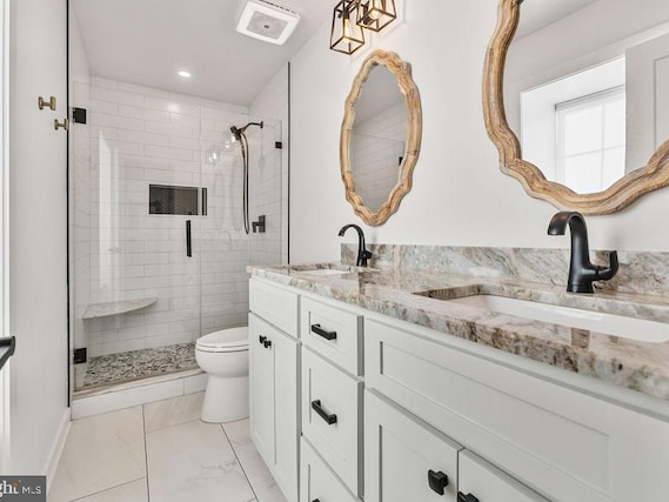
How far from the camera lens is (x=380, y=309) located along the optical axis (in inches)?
33.2

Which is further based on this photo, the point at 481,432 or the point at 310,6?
the point at 310,6

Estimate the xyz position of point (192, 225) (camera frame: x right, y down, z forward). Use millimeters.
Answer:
(-1186, -216, 2941)

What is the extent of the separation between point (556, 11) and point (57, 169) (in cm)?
229

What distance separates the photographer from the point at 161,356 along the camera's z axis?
9.42ft

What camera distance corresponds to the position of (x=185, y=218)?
9.69 feet

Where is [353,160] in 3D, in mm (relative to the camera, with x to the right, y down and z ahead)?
(109, -521, 2012)

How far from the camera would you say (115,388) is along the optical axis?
2340 mm

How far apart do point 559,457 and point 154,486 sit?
67.7 inches

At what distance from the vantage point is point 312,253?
2484mm

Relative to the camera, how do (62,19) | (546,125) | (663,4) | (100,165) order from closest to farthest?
(663,4) < (546,125) < (62,19) < (100,165)

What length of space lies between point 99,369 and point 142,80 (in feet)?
7.92

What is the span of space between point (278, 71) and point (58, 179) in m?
1.86

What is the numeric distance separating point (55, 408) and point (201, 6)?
7.84 feet

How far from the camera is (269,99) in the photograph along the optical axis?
3.18 meters

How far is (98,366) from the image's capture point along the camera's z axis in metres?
2.63

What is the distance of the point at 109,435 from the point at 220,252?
4.87 ft

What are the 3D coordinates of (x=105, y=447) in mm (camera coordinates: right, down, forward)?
(-1212, 1039, 1874)

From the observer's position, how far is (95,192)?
2.58 metres

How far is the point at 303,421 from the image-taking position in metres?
1.23

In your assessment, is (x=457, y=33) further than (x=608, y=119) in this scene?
Yes

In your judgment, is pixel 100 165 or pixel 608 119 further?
pixel 100 165

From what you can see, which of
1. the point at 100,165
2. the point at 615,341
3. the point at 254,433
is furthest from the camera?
the point at 100,165
